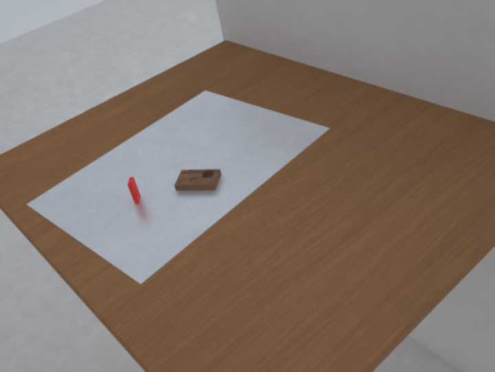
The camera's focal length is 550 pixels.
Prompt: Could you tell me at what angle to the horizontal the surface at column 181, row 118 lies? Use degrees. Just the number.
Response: 0

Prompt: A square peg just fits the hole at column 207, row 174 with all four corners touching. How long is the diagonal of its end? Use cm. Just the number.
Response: 2.8

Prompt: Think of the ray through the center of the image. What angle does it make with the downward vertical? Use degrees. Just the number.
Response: 53

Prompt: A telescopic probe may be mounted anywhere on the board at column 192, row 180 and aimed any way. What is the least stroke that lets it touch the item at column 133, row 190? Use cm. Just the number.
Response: 7.7

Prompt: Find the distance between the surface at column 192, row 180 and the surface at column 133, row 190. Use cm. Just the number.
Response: 12.6

